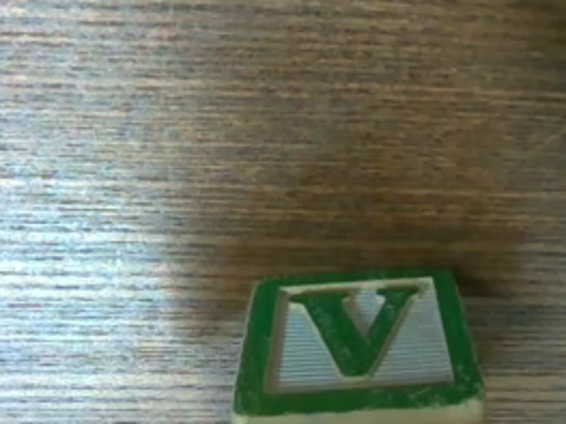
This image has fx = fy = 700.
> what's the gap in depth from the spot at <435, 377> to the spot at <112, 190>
2.1 cm.
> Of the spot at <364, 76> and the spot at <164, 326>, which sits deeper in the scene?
The spot at <164, 326>.
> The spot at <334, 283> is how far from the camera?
10.3 cm.
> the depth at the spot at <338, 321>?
9.5 cm.
